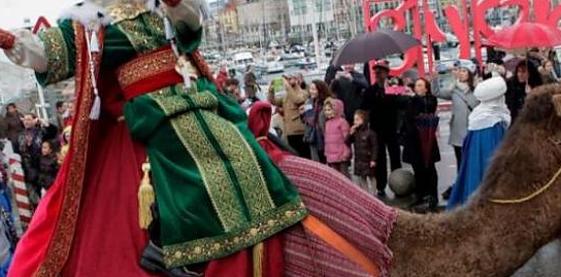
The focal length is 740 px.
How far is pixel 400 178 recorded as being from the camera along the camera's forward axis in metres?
9.22

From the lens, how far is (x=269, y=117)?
358 centimetres

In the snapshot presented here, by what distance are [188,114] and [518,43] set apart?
8.47 metres

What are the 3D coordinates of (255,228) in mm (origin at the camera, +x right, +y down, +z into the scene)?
(-104, 371, 3079)

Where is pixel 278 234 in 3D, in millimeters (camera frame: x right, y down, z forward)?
(-6, 403, 3117)

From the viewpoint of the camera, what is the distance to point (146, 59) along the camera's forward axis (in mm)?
3339

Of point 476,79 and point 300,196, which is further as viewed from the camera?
point 476,79

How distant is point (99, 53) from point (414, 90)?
25.1ft

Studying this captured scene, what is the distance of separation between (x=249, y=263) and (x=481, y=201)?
108cm

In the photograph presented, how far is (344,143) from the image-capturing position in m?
9.51

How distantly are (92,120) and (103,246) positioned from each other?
0.58m

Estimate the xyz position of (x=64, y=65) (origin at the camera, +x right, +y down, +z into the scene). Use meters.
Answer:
(-0.94, -0.32, 3.30)

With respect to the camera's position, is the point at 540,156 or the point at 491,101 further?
the point at 491,101

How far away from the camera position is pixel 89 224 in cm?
323

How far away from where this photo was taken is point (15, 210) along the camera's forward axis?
11.2 meters

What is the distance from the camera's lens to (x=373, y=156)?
925 cm

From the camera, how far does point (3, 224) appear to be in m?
5.59

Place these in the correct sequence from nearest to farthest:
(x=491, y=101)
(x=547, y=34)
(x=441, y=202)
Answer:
(x=491, y=101) < (x=441, y=202) < (x=547, y=34)

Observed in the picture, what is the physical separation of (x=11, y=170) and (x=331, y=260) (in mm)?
7934

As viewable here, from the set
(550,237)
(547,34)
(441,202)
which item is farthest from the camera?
(547,34)

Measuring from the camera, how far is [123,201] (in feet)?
10.6

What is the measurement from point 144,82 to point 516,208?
5.67ft

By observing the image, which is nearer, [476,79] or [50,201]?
[50,201]
